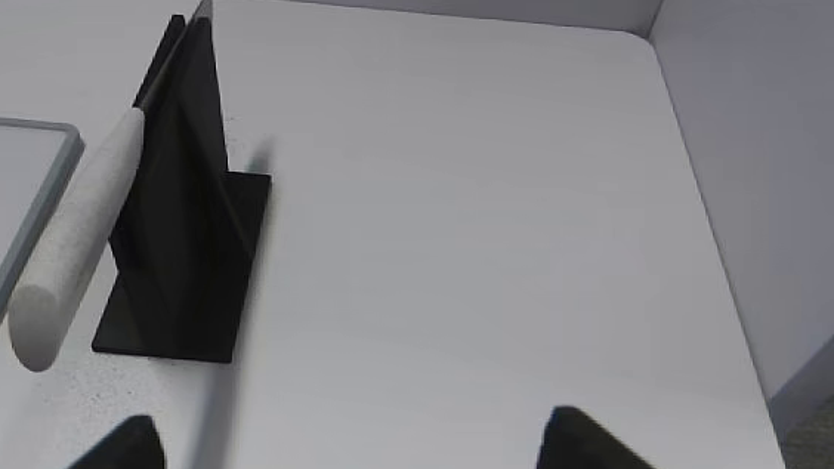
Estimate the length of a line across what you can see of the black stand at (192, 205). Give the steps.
Physical size ≈ 17.5 cm
Opposite edges: (163, 357), (217, 75)
Apparent size = sqrt((217 - 163)^2 + (357 - 75)^2) = 287 px
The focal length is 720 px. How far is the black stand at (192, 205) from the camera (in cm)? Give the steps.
Depth = focal length * physical size / apparent size = 720 * 17.5 / 287 = 43.9 cm
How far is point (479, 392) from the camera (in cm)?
41.1
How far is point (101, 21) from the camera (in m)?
0.603
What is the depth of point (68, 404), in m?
0.392
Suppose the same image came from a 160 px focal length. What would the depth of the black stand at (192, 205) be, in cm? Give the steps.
Depth = focal length * physical size / apparent size = 160 * 17.5 / 287 = 9.8 cm
